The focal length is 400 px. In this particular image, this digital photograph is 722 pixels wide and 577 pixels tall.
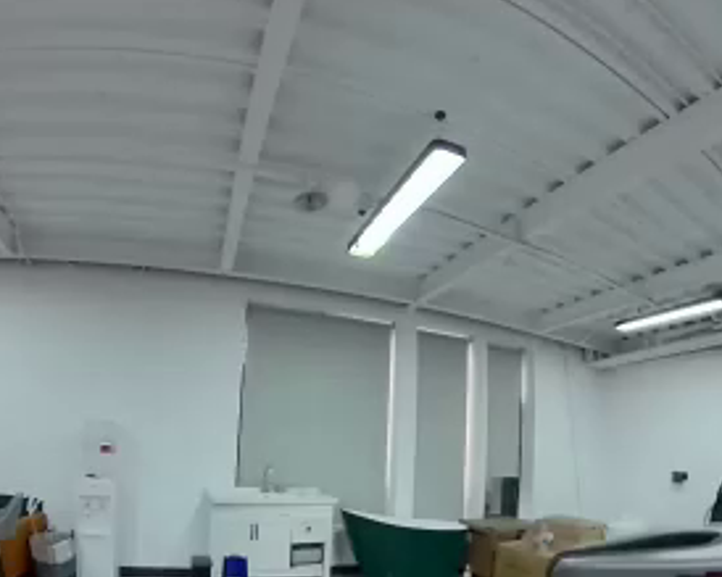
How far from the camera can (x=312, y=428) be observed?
10.770ft

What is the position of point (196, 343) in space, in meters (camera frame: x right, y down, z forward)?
(-1.359, 0.406, 3.113)

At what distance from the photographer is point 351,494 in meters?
3.199

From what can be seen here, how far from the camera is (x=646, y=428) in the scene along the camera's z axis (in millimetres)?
4212

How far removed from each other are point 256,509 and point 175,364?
4.498 feet

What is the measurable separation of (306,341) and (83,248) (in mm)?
2054

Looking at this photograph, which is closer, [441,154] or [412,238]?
[441,154]

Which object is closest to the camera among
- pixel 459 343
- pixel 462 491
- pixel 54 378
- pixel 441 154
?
pixel 441 154

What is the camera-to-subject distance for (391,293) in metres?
3.780

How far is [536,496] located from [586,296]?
2.240m

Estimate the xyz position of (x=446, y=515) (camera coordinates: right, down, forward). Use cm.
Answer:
(93.3, 222.0, 351.8)

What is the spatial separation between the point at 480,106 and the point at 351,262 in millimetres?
1857

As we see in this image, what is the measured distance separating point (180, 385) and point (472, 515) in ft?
10.472

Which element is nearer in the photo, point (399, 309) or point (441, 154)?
point (441, 154)

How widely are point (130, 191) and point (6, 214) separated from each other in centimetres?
108.3

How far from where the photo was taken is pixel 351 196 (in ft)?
7.367

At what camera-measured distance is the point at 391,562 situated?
96.47 inches

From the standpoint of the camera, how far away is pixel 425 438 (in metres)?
3.713

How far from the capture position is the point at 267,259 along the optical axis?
3.417 m

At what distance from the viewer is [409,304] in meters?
3.886

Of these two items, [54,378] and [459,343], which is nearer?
[54,378]

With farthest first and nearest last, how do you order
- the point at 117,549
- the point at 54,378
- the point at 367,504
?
the point at 367,504 → the point at 54,378 → the point at 117,549

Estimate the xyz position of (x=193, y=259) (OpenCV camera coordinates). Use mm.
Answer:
(-1349, -289, 3176)
